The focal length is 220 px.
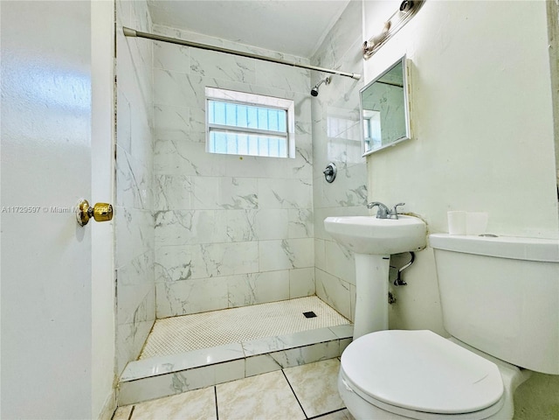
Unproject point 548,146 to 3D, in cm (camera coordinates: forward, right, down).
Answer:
(68, 82, -19)

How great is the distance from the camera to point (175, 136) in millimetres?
1774

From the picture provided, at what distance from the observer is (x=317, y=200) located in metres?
2.05

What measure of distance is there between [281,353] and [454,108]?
1.47 meters

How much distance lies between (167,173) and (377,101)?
5.18ft

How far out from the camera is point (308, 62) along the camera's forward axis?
2.15 metres

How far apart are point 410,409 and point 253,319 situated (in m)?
1.31

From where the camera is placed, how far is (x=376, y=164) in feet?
4.55

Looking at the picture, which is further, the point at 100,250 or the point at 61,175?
the point at 100,250

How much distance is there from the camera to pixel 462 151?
917 mm

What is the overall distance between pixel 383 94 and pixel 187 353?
6.04ft

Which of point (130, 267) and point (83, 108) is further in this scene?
point (130, 267)

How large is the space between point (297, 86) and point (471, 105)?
5.08 ft

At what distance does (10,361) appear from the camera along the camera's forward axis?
0.27m

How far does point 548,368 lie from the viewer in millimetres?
604

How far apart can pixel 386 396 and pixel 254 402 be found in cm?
75

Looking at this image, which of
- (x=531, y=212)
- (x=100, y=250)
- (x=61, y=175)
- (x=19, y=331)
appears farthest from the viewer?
(x=100, y=250)

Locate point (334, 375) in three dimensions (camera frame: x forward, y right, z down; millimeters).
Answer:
(1196, 295, 895)

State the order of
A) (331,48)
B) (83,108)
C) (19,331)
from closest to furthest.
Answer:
(19,331) → (83,108) → (331,48)

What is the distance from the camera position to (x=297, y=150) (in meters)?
2.10

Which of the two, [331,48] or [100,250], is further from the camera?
[331,48]

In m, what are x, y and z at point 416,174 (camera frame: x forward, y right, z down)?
(1.13, 0.70, -0.18)

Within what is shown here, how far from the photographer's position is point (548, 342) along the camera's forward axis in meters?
0.60
